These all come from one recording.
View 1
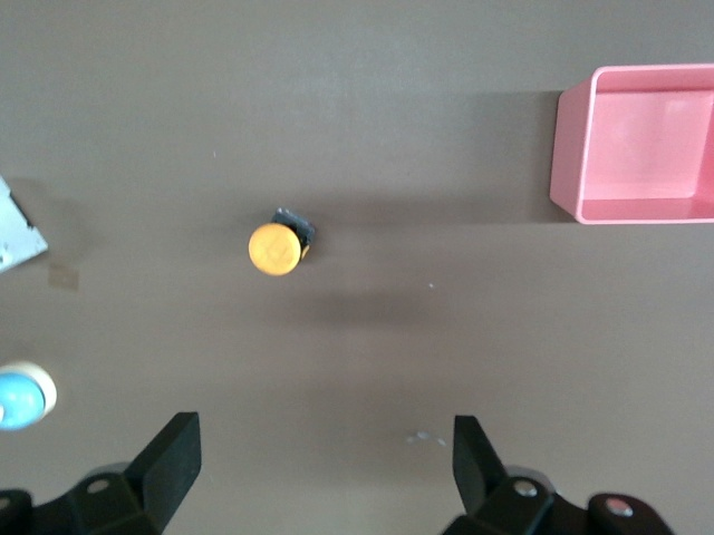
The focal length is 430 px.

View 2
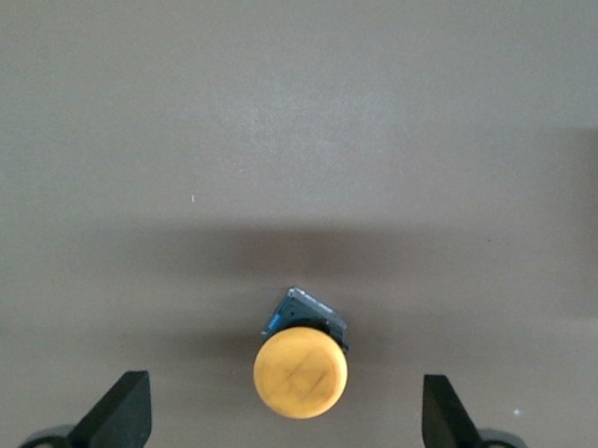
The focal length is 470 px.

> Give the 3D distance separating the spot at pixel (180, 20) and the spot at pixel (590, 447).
13.7 inches.
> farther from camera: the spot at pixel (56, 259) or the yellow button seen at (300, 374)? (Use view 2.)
The spot at pixel (56, 259).
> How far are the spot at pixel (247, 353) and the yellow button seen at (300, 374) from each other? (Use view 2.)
3.5 inches.
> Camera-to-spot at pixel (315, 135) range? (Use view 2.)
10.3 inches.
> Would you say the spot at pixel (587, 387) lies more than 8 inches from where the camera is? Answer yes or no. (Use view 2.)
Yes.
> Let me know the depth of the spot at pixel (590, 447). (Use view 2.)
10.7 inches.
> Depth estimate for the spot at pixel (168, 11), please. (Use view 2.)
10.1 inches.
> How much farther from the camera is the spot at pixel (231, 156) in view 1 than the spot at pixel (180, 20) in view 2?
4.8 inches.
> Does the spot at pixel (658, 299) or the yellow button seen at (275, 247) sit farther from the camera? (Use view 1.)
The spot at pixel (658, 299).
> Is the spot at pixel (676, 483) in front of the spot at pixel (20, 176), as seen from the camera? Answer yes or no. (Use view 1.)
No.
